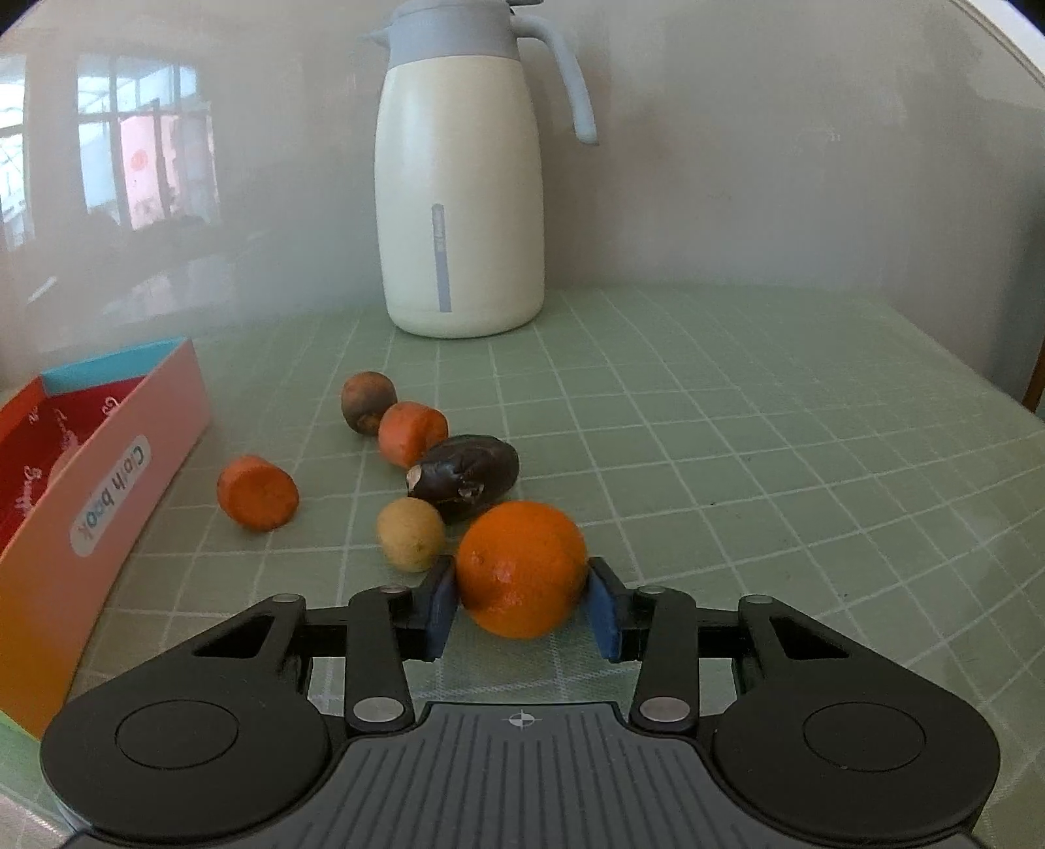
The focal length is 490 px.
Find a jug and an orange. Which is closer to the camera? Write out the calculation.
Jug: pixel (462, 189), depth ≈ 28.4 cm
Orange: pixel (521, 567), depth ≈ 12.2 cm
Compare the depths: 12.2 < 28.4
Closer to the camera: orange
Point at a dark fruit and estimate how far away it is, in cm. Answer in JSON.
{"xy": [468, 477], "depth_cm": 17.5}
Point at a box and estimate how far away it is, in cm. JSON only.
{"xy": [104, 496], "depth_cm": 15.8}
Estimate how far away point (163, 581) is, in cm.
16.4
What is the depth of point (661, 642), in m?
0.08
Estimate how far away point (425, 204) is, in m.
0.29
